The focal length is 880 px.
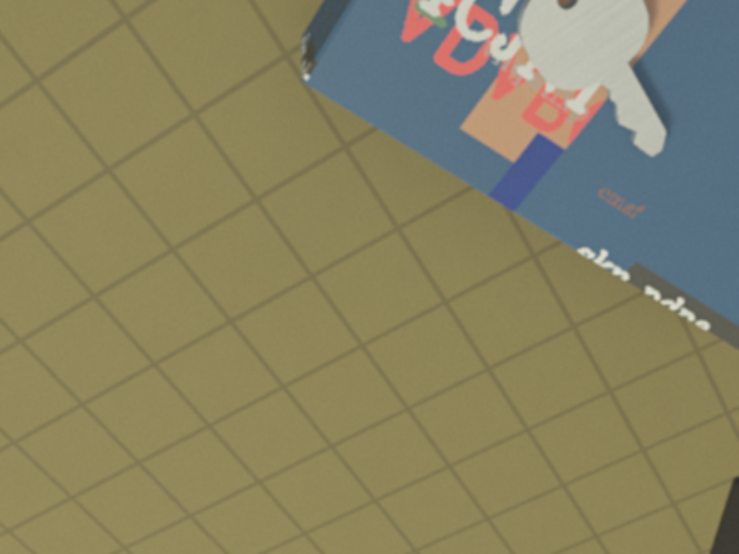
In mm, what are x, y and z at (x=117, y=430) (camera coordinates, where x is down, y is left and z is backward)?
(45, 74, -254)

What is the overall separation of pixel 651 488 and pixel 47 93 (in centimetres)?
20.9

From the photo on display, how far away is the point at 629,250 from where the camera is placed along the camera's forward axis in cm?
19.5

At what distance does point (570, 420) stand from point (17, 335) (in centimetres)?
16.0

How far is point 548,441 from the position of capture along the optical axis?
0.873ft

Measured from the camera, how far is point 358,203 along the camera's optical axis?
0.224 m

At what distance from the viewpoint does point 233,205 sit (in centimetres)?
22.2

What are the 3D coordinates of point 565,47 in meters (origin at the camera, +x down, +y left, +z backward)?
(-0.043, -0.036, -0.170)

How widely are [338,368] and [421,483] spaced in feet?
0.166

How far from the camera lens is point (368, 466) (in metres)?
0.267

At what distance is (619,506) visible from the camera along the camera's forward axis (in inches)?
11.06

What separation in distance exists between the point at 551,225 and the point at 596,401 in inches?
3.45

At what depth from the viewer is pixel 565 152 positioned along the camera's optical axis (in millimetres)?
183

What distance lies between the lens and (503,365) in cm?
25.1
